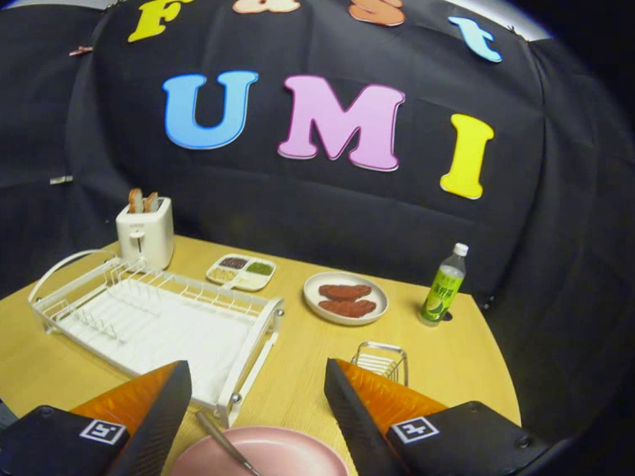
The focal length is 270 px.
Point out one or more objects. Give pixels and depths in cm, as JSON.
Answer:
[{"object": "wooden tabletop", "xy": [459, 363], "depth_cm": 43.3}]

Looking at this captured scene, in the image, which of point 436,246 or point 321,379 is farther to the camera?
point 436,246

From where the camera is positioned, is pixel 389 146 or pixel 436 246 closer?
pixel 389 146

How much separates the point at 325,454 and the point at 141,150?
0.997 meters

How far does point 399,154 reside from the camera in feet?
2.381

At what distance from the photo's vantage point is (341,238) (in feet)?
2.659

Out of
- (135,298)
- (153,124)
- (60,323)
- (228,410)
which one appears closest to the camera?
(228,410)

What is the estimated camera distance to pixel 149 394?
3.20 inches

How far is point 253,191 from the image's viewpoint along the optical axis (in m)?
0.771

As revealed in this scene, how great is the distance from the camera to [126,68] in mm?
607

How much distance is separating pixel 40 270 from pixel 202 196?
72.3 cm

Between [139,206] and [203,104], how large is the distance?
15.98 inches

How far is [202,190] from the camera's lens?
77.4cm

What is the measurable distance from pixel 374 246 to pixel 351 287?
0.224m

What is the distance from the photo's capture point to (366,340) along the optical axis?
18.99 inches

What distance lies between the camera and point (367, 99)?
2.209 feet

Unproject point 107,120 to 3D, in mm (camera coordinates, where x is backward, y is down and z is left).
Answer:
(-680, -513, 711)

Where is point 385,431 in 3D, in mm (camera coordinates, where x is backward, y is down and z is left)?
(-71, 75, -29)
